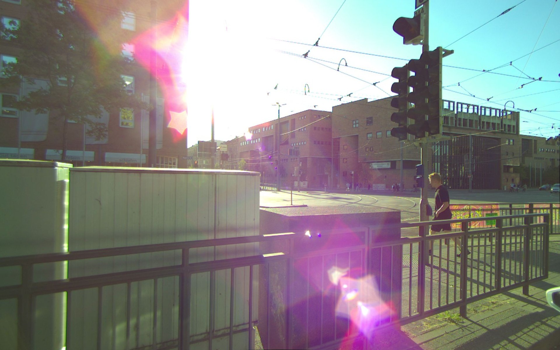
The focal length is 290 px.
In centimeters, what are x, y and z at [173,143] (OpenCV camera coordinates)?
(-1024, -306, 2712)

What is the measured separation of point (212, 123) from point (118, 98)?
793 inches

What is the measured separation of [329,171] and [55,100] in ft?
205

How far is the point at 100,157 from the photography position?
2417cm

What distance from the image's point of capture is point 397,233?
865cm

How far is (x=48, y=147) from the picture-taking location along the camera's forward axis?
2251cm

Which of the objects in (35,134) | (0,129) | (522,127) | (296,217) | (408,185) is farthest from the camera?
(408,185)

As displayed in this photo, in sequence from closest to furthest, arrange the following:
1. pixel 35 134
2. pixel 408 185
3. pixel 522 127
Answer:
pixel 35 134 → pixel 522 127 → pixel 408 185

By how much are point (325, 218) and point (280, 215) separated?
1.94 metres

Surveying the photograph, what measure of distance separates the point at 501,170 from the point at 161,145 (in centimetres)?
8341

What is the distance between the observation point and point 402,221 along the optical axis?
1102 centimetres

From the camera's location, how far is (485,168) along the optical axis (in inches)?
2671

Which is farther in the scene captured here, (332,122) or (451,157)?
(332,122)

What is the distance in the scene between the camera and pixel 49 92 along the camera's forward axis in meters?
11.2

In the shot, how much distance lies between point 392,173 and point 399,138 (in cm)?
6247

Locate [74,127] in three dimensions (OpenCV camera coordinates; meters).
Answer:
(-16.85, -3.89, 23.33)

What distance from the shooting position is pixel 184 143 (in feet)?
90.4

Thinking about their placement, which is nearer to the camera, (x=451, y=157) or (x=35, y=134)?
(x=35, y=134)

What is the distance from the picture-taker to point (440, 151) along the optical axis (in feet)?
214

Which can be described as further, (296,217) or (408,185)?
(408,185)

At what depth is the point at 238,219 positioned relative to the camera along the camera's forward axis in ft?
37.0

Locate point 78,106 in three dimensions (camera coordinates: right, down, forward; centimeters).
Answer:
(-770, -256, 1085)

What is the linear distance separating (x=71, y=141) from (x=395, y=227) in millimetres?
25324
